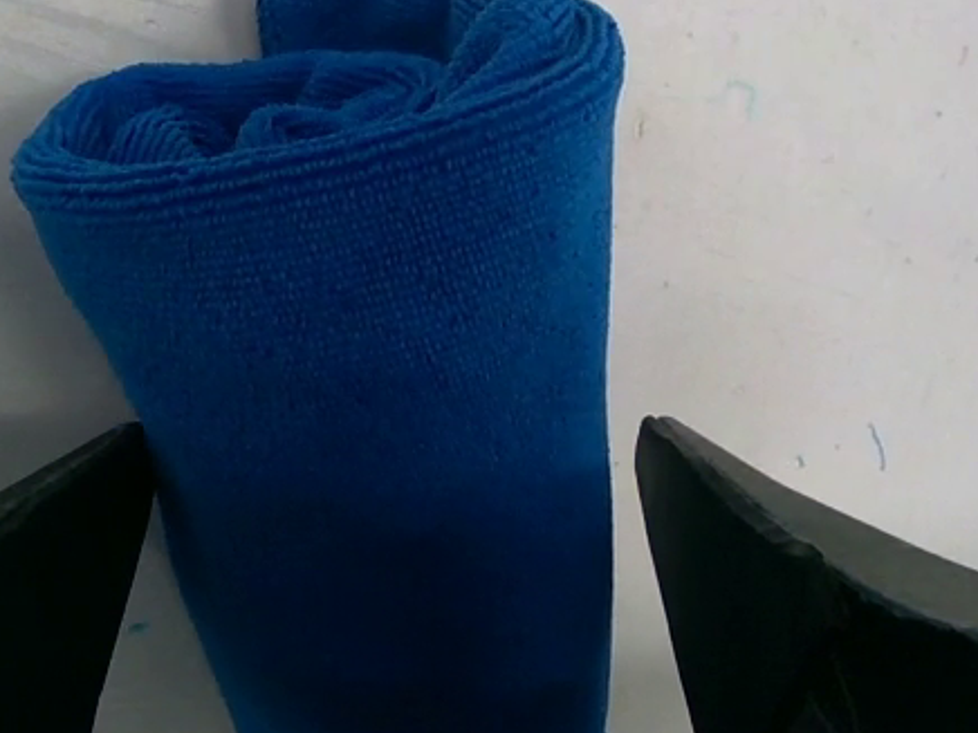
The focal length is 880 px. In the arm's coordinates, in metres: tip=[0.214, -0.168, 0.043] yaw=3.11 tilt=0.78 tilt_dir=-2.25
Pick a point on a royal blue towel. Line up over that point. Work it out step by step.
Royal blue towel: pixel (328, 249)
Spot straight below the gripper: (397, 433)
Gap right in the picture ≈ -0.027 m
Gap up in the picture ≈ 0.040 m
Picture right, in the arm's axes = (cos(yaw), sin(yaw)) = (cos(3.11), sin(3.11)) = (-1.000, 0.032)
Picture up, in the arm's axes = (-sin(yaw), cos(yaw)) = (-0.032, -1.000)
Move = gap right · picture right + gap up · picture up = -0.027 · (-1.000, 0.032) + 0.040 · (-0.032, -1.000) = (0.026, -0.041) m
New position = tip + move = (0.214, -0.168) + (0.026, -0.041) = (0.240, -0.209) m
Length of the move = √(0.026² + (-0.041)²) = 0.049 m
Lined up before the move (within 0.02 m)? 0.049 ≥ 0.02, so no
